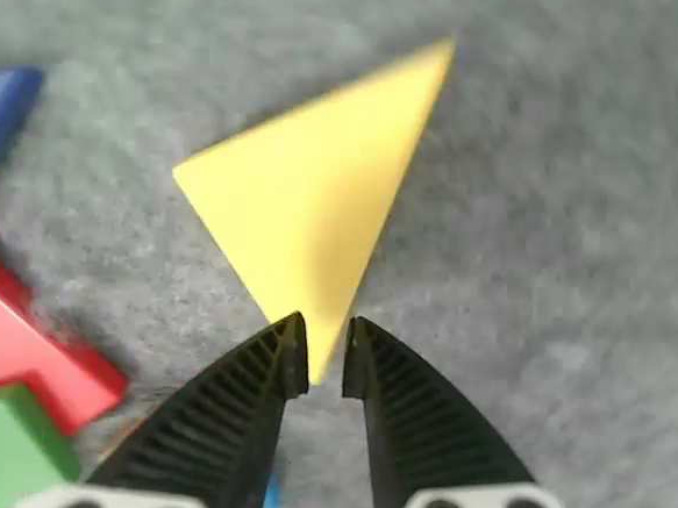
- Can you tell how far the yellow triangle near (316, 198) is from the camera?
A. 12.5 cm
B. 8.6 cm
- A. 12.5 cm
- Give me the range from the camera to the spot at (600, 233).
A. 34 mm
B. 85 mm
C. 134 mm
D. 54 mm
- C. 134 mm
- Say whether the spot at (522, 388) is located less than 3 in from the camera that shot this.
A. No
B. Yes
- A. No
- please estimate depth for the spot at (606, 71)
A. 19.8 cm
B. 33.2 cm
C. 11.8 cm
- C. 11.8 cm
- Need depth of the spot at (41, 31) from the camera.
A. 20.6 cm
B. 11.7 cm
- B. 11.7 cm
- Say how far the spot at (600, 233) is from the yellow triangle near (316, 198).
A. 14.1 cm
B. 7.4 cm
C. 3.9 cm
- B. 7.4 cm
